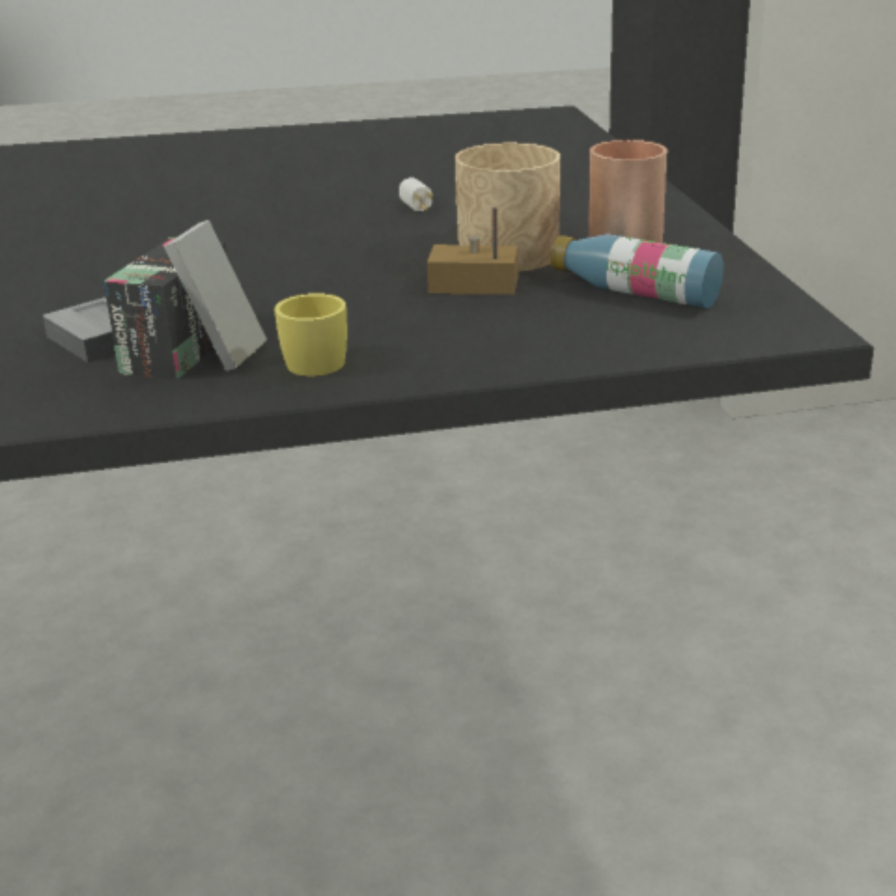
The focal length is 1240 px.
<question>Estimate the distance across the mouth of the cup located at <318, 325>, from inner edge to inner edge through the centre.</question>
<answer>1.8 inches</answer>
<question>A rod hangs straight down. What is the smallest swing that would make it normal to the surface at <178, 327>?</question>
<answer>89 deg</answer>
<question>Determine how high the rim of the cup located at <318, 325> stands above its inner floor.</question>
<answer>1.7 inches</answer>
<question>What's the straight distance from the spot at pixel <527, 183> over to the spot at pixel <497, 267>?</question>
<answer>3.3 inches</answer>
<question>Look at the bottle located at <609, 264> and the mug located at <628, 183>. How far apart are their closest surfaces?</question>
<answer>0.4 inches</answer>
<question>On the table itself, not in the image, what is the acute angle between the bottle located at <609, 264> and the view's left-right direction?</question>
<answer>33 deg</answer>
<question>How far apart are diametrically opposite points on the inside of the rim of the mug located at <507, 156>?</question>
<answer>3.5 inches</answer>
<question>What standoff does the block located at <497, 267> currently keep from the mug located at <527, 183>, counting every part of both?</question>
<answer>0.4 inches</answer>
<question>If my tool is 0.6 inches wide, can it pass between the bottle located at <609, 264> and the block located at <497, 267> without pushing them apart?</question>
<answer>yep</answer>
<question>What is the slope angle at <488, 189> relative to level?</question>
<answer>90 deg</answer>
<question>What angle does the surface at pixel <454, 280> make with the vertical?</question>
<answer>0 deg</answer>
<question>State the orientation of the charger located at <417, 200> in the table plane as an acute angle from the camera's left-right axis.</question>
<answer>69 deg</answer>
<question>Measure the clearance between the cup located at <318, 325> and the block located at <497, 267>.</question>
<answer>5.5 inches</answer>
